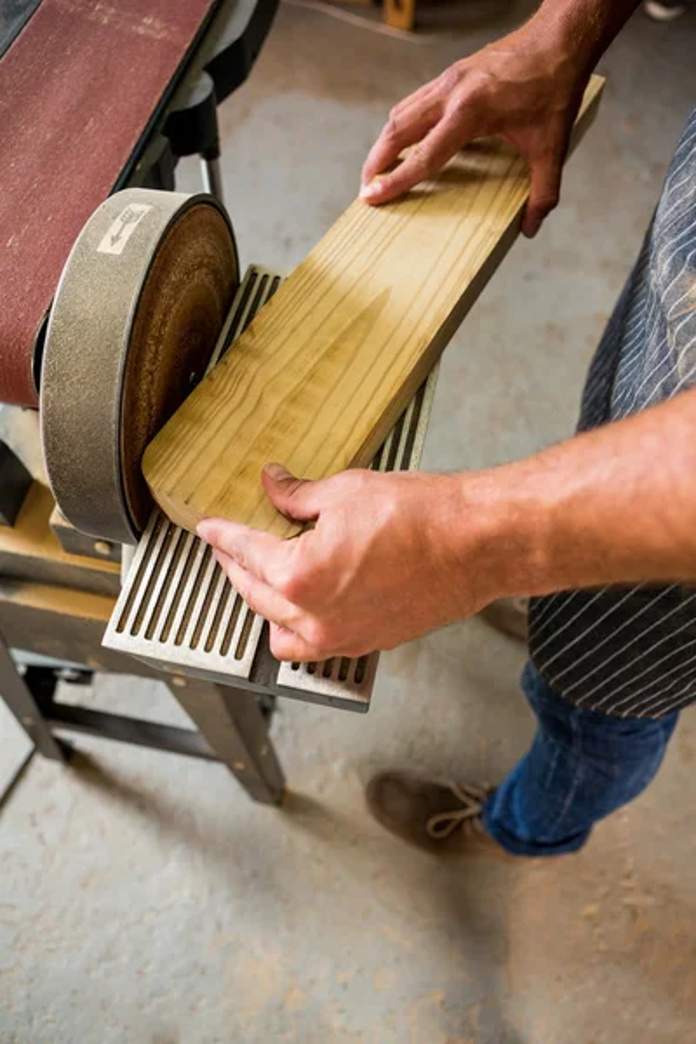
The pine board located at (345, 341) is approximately twelve centimetres in width.
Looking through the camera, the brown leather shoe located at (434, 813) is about one hundred forty-nine centimetres away.
